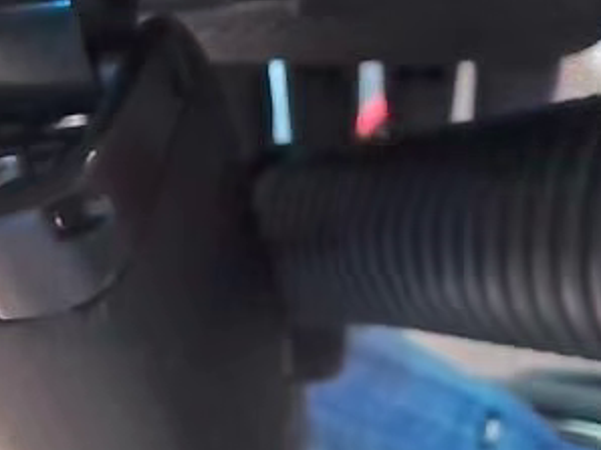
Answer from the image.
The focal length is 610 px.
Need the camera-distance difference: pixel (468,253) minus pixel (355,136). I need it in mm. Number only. -40
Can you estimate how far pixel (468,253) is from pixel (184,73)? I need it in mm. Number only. 37
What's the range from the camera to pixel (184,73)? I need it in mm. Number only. 68
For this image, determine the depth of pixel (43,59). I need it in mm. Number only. 58
